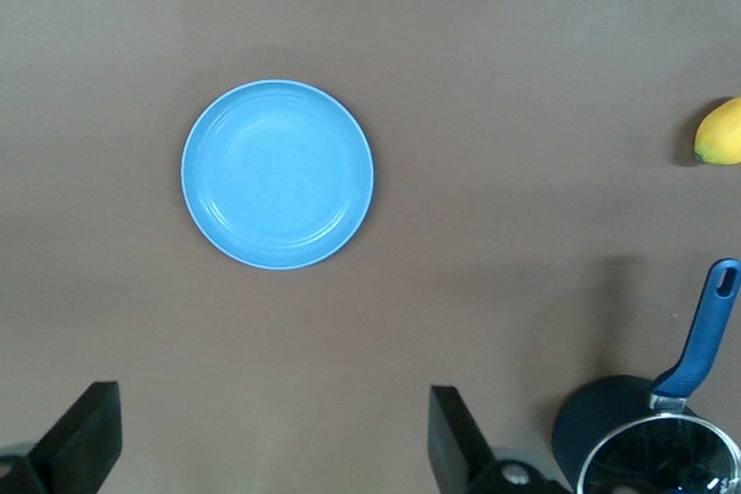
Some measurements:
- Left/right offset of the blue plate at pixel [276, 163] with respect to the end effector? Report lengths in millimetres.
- 26 mm left
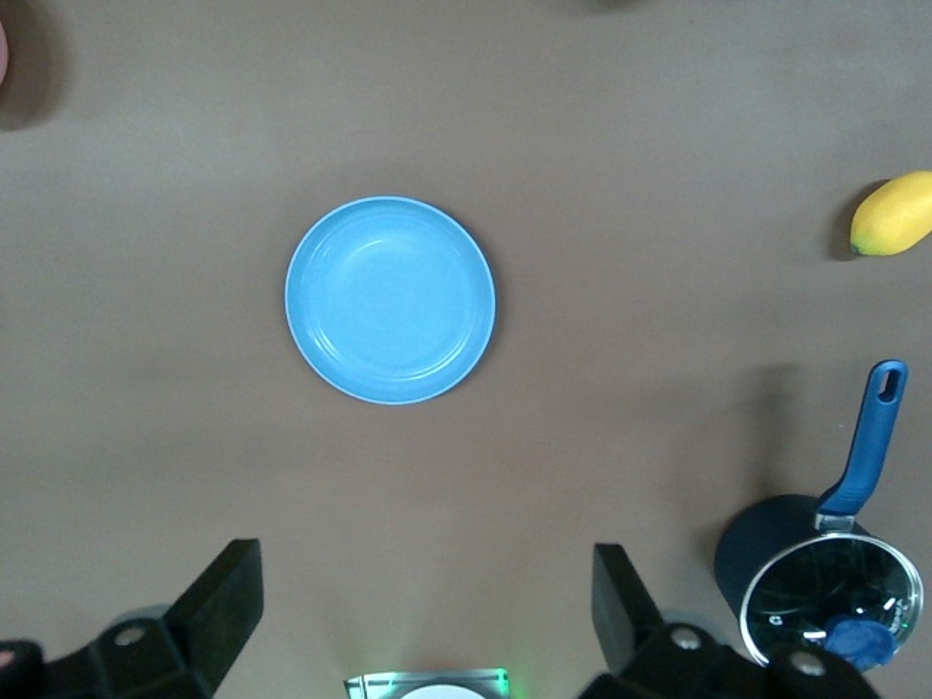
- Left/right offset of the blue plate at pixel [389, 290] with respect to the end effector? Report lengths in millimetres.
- 63 mm left
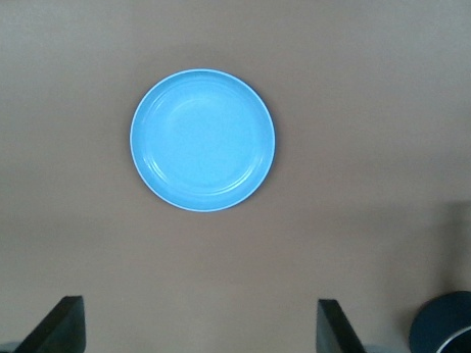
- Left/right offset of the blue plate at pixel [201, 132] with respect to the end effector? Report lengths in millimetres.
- 26 mm left
